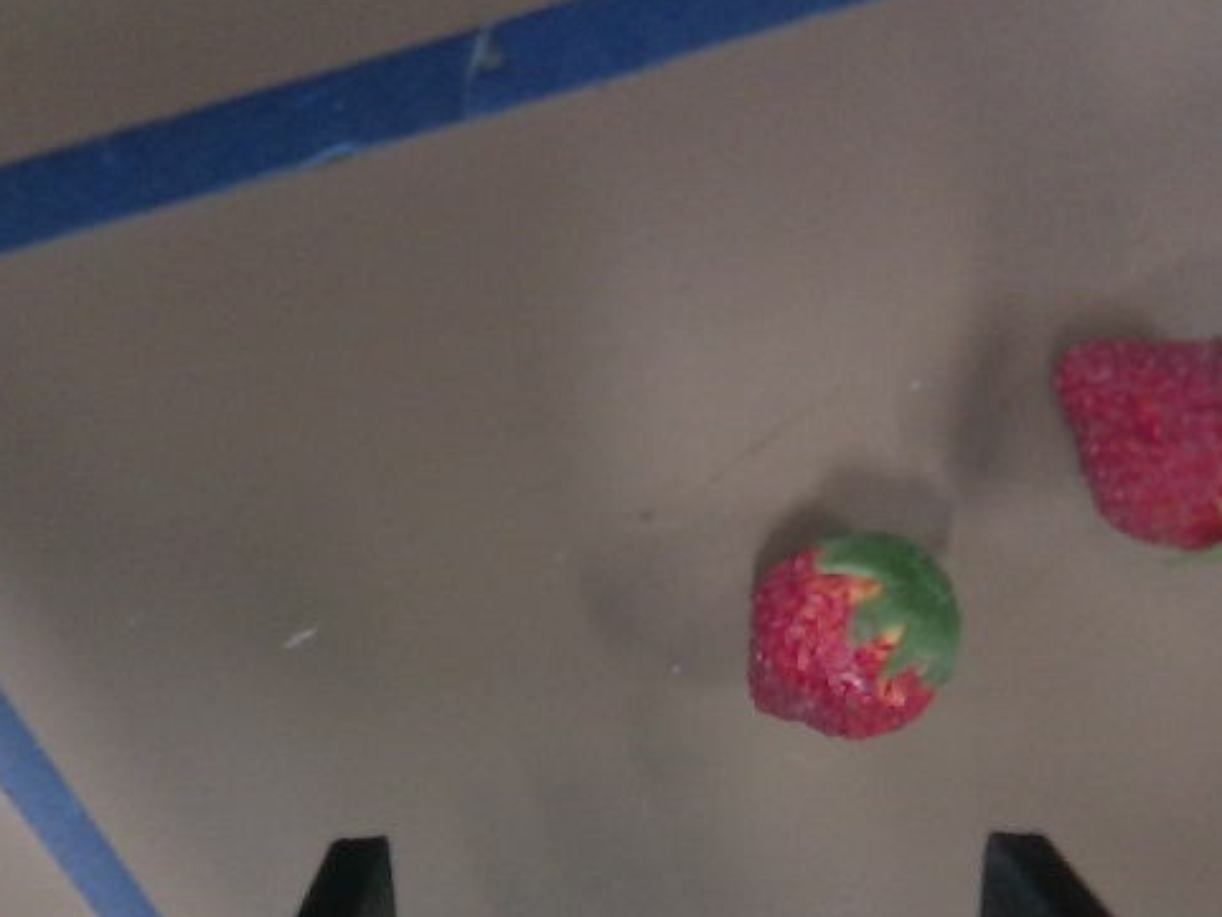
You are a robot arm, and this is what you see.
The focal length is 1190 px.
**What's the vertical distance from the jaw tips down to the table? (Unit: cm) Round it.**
5 centimetres.

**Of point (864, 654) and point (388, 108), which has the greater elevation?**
Point (864, 654).

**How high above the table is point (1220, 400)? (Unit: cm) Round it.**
2 centimetres.

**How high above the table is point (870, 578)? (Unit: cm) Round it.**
2 centimetres.

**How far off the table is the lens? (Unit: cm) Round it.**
15 centimetres.

